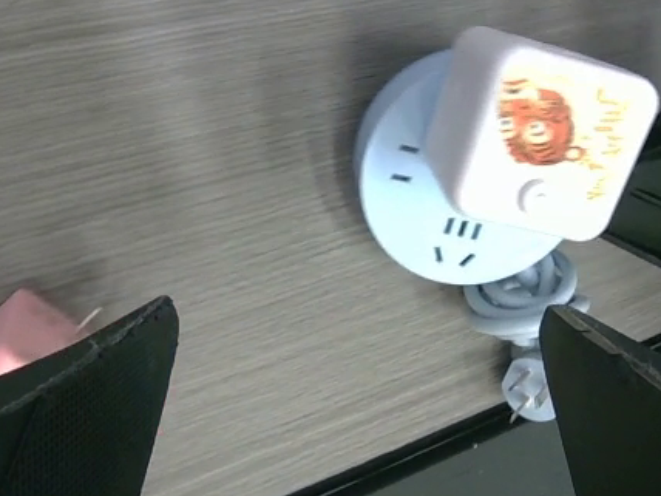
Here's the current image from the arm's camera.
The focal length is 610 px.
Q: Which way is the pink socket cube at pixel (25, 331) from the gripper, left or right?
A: left
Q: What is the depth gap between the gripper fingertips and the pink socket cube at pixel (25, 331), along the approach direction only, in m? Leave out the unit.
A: 0.029
